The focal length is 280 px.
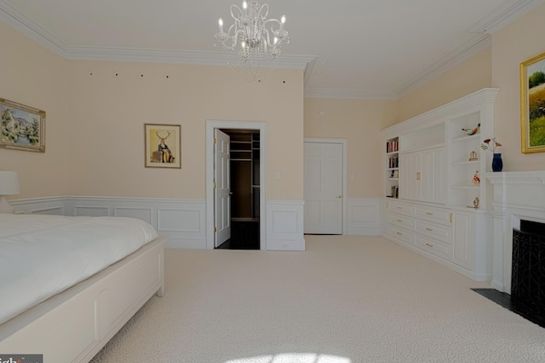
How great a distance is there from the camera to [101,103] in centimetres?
455

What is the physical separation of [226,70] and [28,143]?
118 inches

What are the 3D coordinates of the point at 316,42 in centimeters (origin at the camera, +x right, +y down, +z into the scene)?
(63, -201, 402)

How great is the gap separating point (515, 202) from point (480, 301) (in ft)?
3.65

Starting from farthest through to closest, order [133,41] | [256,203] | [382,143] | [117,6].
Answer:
[256,203]
[382,143]
[133,41]
[117,6]

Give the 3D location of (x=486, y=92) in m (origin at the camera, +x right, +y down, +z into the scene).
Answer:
(2.54, -1.06, 3.33)

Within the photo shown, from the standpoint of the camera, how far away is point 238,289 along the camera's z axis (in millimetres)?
2999

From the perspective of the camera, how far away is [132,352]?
190 centimetres

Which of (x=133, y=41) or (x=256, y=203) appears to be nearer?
(x=133, y=41)

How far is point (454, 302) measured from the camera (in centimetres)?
276

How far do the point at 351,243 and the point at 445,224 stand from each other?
170 cm

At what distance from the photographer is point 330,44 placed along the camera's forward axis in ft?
13.4

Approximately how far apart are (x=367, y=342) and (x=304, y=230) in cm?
403

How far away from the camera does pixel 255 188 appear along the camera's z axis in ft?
26.3

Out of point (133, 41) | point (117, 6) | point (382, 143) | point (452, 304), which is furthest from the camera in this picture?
point (382, 143)

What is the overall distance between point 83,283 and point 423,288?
127 inches

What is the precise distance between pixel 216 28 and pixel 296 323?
3651 mm

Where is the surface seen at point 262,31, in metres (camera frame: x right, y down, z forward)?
(-0.10, -1.43, 2.64)

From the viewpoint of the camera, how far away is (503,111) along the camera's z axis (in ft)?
10.6

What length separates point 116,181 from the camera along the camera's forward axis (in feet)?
15.1

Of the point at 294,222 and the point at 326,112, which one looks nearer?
the point at 294,222

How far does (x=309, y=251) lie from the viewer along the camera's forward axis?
4.63 metres

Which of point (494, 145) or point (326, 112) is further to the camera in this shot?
point (326, 112)
